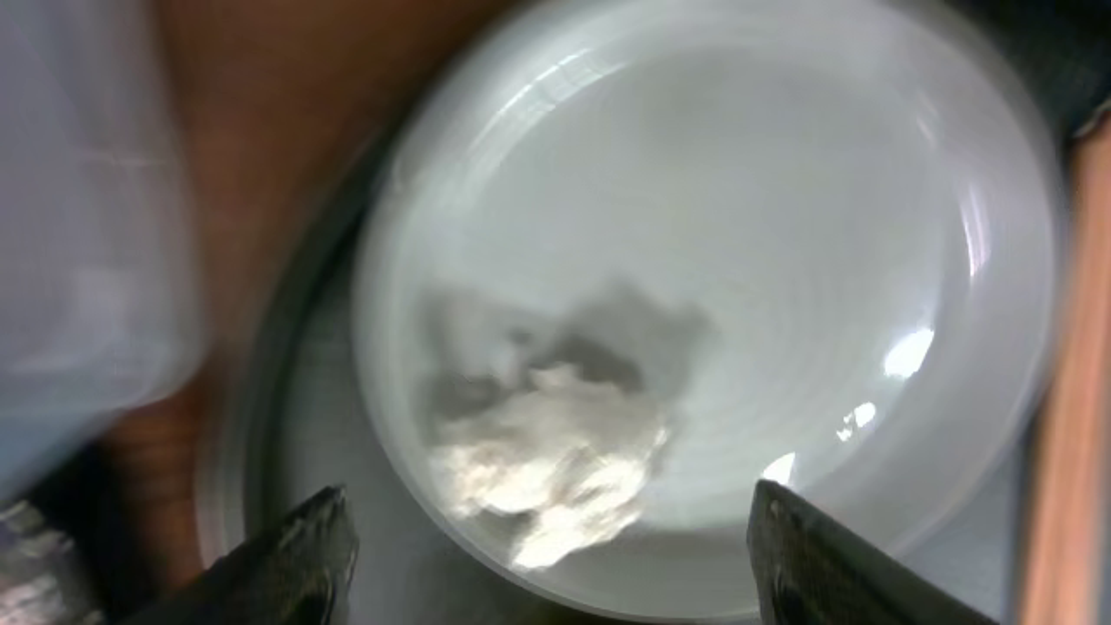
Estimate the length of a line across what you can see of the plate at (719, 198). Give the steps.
Physical span ≈ 22.0 cm
Edges: (354, 309), (1052, 309)
Span in the image = 1052 - 354 = 698 px
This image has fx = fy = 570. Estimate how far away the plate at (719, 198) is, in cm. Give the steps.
Depth = focal length × physical span / span in the image = 570 × 22.0 / 698 = 18.0 cm
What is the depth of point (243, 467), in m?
0.181
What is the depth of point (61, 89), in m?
0.152
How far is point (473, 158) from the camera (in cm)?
15.4
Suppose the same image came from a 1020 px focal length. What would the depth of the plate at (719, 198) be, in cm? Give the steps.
Depth = focal length × physical span / span in the image = 1020 × 22.0 / 698 = 32.1 cm
